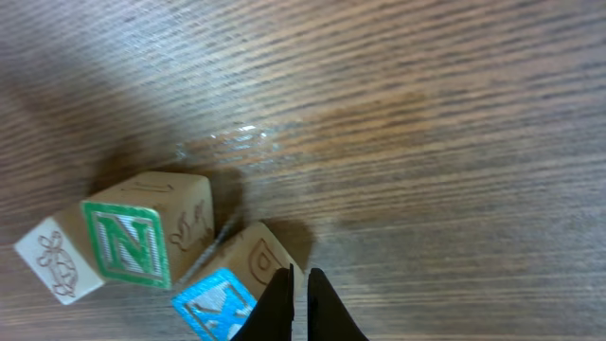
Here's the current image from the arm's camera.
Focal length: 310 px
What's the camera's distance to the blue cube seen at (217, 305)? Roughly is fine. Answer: roughly 10 centimetres
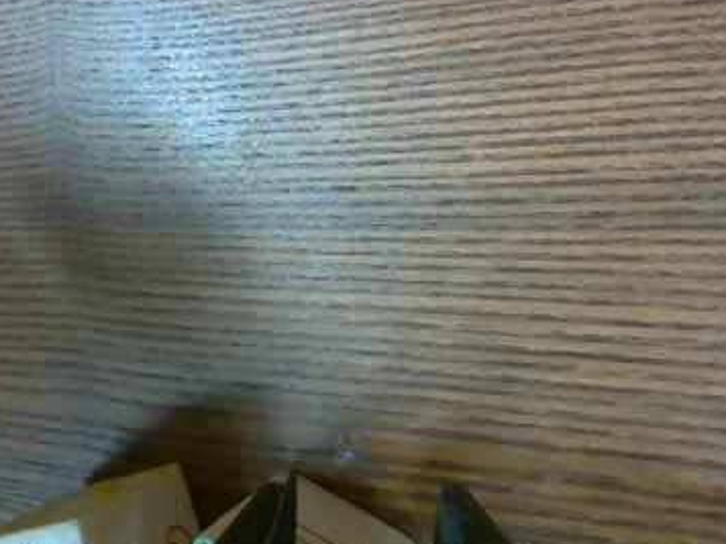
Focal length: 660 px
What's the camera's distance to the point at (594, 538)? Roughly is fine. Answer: roughly 11 centimetres
